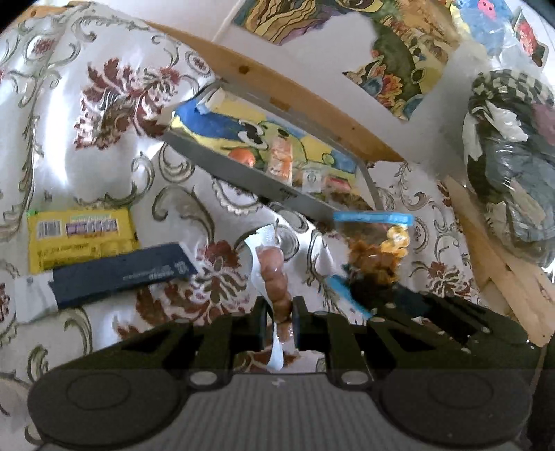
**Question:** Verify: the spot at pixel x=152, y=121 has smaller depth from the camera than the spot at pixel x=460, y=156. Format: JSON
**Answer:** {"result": true}

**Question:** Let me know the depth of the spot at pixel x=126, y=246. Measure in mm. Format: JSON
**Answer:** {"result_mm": 201}

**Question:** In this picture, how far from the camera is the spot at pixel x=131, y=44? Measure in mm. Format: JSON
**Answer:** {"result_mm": 239}

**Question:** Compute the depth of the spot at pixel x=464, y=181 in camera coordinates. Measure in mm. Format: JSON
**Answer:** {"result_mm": 616}

